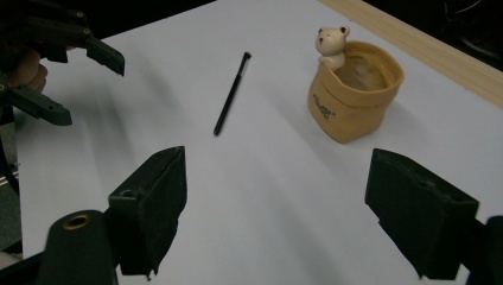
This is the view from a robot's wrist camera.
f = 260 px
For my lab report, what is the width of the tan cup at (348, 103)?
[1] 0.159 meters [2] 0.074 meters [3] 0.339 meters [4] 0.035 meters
[2]

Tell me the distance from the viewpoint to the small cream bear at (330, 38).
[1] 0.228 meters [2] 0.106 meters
[1]

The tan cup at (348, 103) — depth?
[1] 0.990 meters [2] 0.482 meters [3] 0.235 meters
[3]

